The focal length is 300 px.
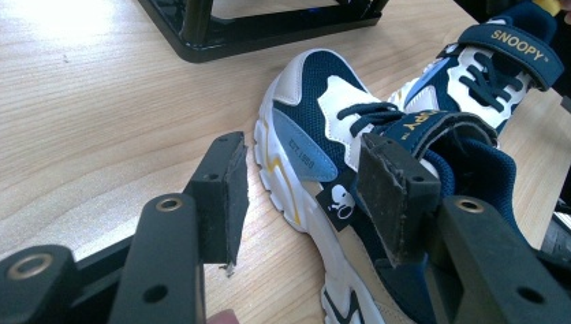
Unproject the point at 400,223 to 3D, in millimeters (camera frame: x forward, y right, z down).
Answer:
(80, 31, 17)

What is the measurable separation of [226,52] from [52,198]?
0.154 meters

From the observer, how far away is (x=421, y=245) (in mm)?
81

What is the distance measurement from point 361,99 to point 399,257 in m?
0.123

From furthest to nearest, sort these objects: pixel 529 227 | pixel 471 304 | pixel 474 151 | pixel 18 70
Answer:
1. pixel 529 227
2. pixel 18 70
3. pixel 474 151
4. pixel 471 304

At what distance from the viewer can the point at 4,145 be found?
0.146 m

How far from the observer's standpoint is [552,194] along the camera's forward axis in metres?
0.323

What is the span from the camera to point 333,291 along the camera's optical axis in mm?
154

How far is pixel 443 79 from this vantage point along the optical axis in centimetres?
24.6

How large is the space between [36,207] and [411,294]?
0.167 metres

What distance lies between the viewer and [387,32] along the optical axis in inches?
14.54

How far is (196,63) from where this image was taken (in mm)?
222

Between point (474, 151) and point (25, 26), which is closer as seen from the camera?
point (474, 151)

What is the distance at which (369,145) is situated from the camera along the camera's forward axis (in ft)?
0.331

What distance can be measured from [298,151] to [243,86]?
0.296ft

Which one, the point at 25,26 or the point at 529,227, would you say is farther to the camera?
the point at 529,227

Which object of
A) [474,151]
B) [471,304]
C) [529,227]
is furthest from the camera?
[529,227]

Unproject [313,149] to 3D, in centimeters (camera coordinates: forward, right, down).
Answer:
(15.8, 1.5, -0.7)

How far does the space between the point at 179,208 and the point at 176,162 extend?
113 mm

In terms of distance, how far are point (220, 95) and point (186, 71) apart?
0.030m

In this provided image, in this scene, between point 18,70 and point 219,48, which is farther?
point 219,48

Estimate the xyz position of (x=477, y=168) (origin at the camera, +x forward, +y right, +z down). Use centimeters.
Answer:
(14.2, 9.2, 0.3)

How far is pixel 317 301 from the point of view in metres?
0.166
